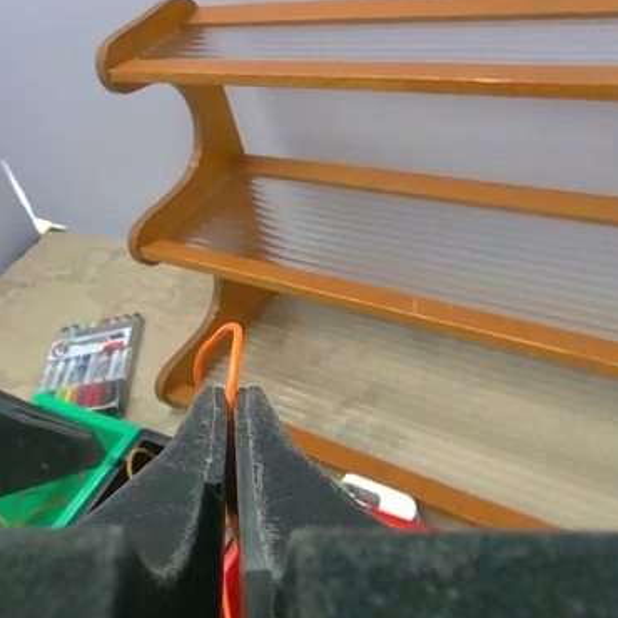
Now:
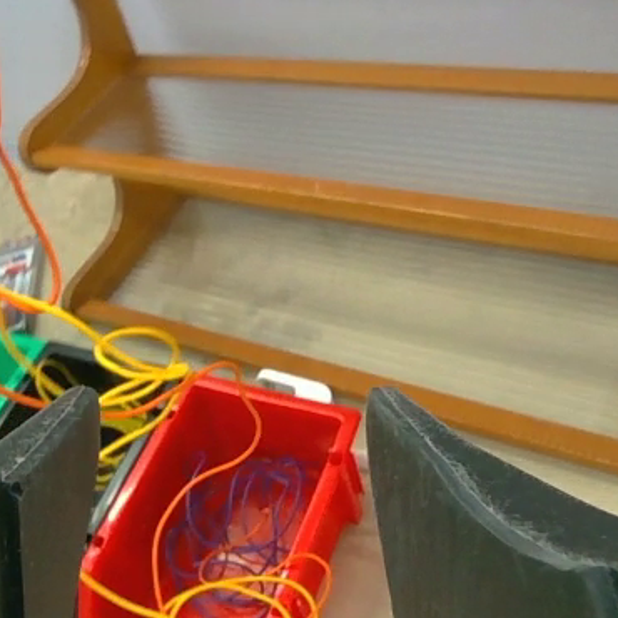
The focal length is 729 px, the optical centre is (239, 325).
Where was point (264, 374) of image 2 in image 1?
[349, 479]
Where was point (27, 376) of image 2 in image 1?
[119, 462]
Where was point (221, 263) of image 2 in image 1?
[311, 357]
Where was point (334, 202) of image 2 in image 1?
[431, 322]
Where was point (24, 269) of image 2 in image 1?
[121, 347]
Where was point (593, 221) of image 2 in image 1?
out of view
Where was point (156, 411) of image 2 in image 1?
hidden
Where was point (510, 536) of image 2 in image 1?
on the gripper
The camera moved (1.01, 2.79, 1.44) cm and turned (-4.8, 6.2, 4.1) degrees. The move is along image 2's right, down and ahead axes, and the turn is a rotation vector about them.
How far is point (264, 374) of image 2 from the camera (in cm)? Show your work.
In image 1: (349, 479)
Lens distortion: small
Corrected for the turn = (349, 479) rotated by (4.8, -6.2, -4.1) degrees = (277, 410)
Disparity in y = 410 - 374 = 36 px
Pixels from centre = 410 - 325 = 85 px
Depth = (focal length * move down - pixels from centre * move ahead) / disparity = (729 * 2.79 - 85 * 1.44) / 36 = (2033.91 - 122.4) / 36 = 1911.51 / 36 = 53.1 cm
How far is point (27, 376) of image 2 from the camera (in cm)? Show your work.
In image 1: (119, 462)
Lens distortion: small
Corrected for the turn = (119, 462) rotated by (4.8, -6.2, -4.1) degrees = (46, 413)
Disparity in y = 413 - 376 = 37 px
Pixels from centre = 413 - 325 = 88 px
Depth = (focal length * move down - pixels from centre * move ahead) / disparity = (729 * 2.79 - 88 * 1.44) / 37 = (2033.91 - 126.72) / 37 = 1907.19 / 37 = 51.5 cm
